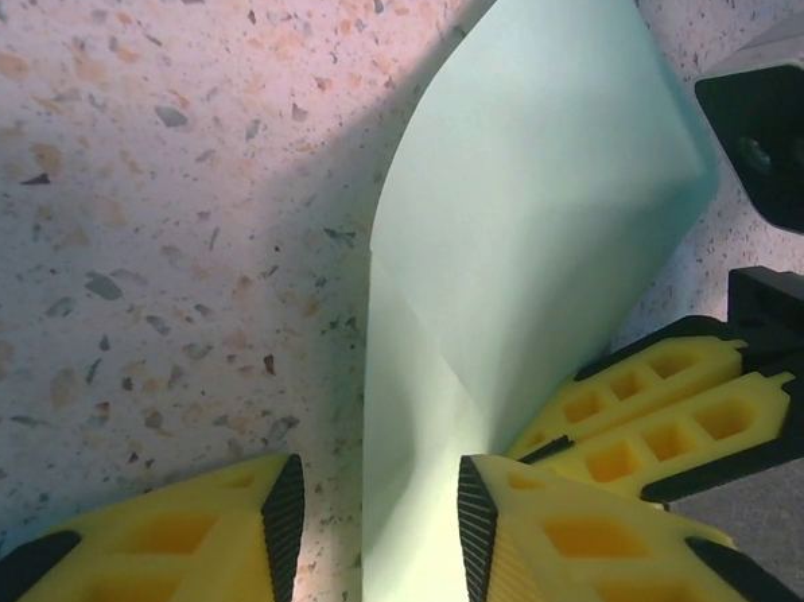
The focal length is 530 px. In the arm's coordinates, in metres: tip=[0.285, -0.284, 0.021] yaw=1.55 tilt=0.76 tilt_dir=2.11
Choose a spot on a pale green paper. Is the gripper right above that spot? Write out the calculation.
Pale green paper: at (551, 174)
Going straight down, the gripper lands at: (344, 459)
Offset right in the picture ≈ 0.058 m
Offset up in the picture ≈ 0.058 m
Picture right, in the arm's axes = (cos(yaw), sin(yaw)) = (cos(1.55), sin(1.55)) = (0.021, 1.000)
Picture up, in the arm's axes = (-sin(yaw), cos(yaw)) = (-1.000, 0.021)
Move = offset right * picture right + offset up * picture up = 0.058 * (0.021, 1.000) + 0.058 * (-1.000, 0.021) = (-0.057, 0.059) m
Target = tip + move = (0.285, -0.284) + (-0.057, 0.059) = (0.228, -0.225) m
Length of the move = sqrt((-0.057)^2 + 0.059^2) = 0.082 m
Lined up (within 0.02 m)? 0.082 >= 0.02, so no
